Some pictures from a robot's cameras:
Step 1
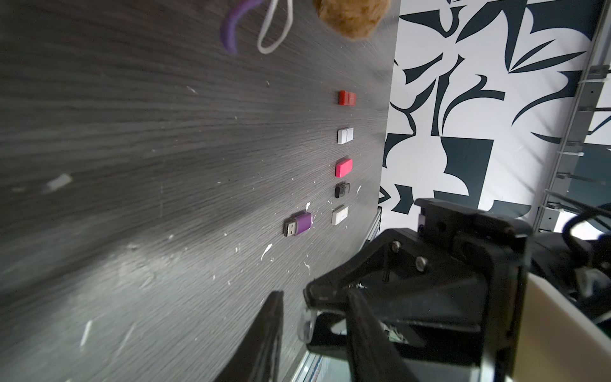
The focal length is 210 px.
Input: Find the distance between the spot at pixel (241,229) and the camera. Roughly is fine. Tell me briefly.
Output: 15 centimetres, roughly.
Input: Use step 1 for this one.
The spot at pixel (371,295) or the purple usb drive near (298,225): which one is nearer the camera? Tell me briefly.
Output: The spot at pixel (371,295) is nearer the lens.
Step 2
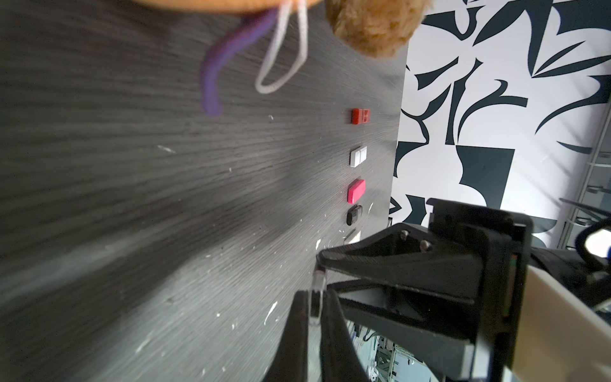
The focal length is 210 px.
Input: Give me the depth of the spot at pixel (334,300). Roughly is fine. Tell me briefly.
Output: It's about 8 centimetres away.
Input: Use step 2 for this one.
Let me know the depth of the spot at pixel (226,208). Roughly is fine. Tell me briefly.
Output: I'd say 10 centimetres.
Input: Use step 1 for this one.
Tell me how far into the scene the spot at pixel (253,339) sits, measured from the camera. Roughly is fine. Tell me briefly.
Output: Roughly 7 centimetres.
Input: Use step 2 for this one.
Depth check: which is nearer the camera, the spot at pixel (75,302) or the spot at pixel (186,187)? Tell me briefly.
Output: Looks like the spot at pixel (75,302).
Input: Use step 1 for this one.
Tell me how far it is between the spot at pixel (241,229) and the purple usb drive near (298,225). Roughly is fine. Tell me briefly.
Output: About 7 centimetres.
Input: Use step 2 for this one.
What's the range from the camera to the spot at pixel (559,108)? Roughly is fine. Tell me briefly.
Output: About 52 centimetres from the camera.
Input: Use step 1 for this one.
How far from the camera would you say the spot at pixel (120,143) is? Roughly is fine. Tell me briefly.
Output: That's 8 centimetres.
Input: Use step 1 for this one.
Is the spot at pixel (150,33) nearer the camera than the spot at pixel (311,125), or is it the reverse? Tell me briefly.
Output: I'd say the spot at pixel (150,33).
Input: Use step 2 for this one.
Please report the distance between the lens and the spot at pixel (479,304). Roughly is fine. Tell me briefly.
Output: The depth is 10 centimetres.
